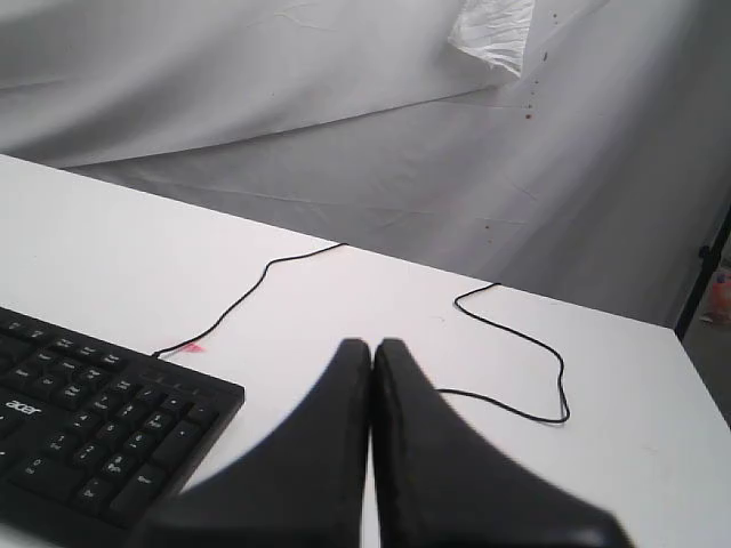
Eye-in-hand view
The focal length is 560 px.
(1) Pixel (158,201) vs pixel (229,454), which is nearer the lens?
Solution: pixel (229,454)
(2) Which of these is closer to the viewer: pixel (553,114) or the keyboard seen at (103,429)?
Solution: the keyboard seen at (103,429)
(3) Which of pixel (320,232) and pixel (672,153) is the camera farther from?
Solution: pixel (320,232)
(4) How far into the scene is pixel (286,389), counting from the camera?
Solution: about 0.432 m
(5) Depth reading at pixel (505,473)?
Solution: about 0.067 m
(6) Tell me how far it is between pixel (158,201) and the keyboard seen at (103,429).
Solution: about 0.440 m
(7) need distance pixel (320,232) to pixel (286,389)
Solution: about 0.801 m
